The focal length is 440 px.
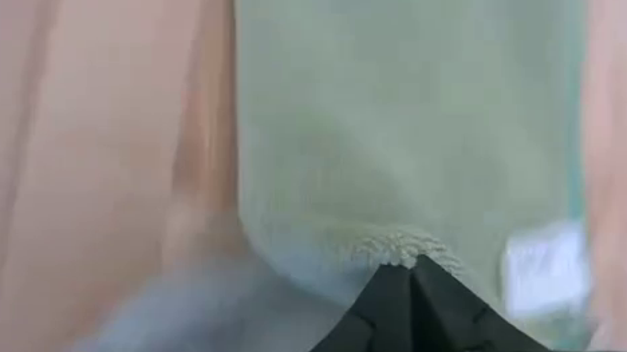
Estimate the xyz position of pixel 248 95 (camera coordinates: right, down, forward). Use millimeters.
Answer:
(-24, -30, 167)

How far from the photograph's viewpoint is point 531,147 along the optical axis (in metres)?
0.204

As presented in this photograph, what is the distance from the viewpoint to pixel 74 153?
0.148 metres

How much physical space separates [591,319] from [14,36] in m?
0.269

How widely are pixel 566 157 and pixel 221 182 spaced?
0.561ft

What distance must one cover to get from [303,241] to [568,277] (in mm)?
139

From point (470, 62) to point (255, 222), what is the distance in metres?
0.124

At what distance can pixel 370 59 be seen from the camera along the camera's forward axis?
0.184 meters

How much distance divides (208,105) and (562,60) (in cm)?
18.2

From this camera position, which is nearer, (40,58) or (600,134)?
(40,58)

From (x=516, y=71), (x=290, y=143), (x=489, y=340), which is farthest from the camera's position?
(x=516, y=71)

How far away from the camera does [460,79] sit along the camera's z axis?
0.196 meters

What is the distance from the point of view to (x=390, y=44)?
0.616 ft

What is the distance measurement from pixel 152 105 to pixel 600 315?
0.232 m

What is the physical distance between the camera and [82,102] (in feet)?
0.494

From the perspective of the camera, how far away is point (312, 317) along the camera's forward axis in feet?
0.532

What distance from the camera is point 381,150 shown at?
179 millimetres

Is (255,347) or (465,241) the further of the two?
(465,241)

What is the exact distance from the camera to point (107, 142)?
151 millimetres

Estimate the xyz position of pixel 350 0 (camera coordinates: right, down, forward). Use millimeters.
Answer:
(16, -73, 185)

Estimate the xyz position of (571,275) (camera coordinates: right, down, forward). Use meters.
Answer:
(0.129, 0.049, 0.202)

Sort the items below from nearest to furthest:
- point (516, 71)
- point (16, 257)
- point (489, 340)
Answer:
point (489, 340) < point (16, 257) < point (516, 71)

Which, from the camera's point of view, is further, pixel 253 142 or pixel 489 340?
pixel 253 142
